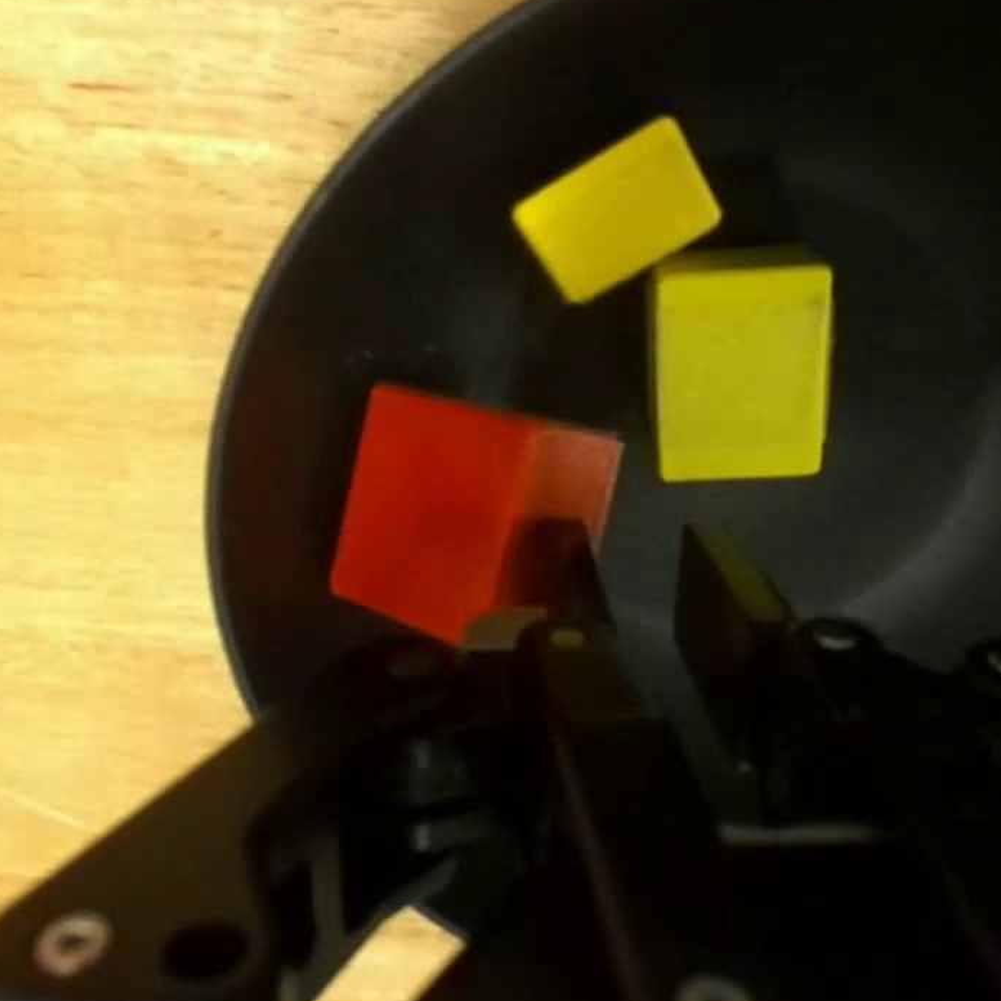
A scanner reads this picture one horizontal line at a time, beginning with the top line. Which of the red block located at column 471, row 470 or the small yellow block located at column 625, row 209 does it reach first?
The small yellow block
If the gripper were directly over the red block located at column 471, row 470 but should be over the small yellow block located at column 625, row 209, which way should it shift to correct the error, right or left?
Right
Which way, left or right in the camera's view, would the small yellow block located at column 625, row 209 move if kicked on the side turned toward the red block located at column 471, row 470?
Right
